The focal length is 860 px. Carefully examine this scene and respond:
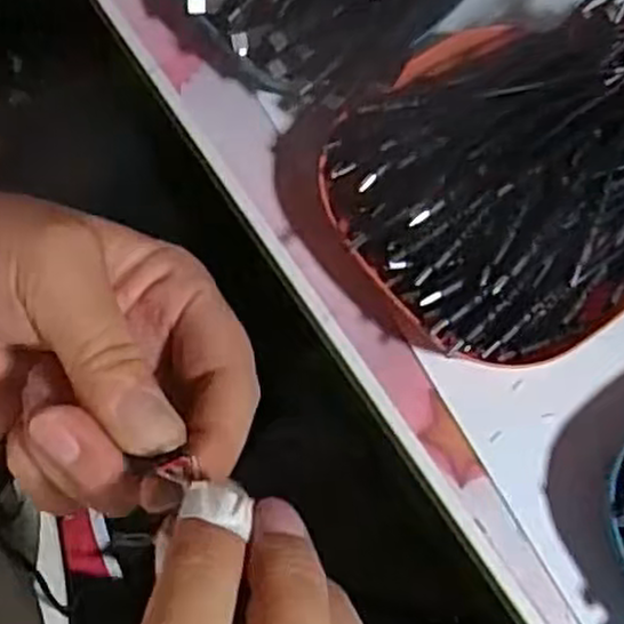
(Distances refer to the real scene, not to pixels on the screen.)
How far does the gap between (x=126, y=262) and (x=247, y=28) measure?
0.173 meters

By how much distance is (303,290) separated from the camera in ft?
1.260

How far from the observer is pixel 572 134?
0.351 metres

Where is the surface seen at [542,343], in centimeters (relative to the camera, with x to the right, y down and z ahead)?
(9.0, 1.3, 35.5)

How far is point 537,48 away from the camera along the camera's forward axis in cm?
37.3

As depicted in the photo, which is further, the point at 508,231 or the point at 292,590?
the point at 508,231

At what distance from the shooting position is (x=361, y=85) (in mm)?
377

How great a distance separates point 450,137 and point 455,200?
0.026m

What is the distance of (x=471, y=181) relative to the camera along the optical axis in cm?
33.8

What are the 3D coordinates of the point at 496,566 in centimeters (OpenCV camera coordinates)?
(7.4, 10.4, 36.0)

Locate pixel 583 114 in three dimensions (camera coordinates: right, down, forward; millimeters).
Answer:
(104, -76, 353)

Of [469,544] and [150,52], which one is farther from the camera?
[150,52]

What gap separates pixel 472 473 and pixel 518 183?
0.398 ft

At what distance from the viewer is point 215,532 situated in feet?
0.585

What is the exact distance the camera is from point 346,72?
37.9 centimetres

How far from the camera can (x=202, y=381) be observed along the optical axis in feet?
0.728

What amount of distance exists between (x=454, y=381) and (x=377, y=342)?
0.119 feet

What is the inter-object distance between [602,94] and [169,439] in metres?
0.242

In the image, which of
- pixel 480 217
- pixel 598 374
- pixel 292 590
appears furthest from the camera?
pixel 598 374

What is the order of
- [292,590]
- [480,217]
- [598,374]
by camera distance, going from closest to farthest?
[292,590]
[480,217]
[598,374]

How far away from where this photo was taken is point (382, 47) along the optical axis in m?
0.384

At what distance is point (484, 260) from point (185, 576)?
211 millimetres

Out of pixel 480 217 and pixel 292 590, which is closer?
pixel 292 590
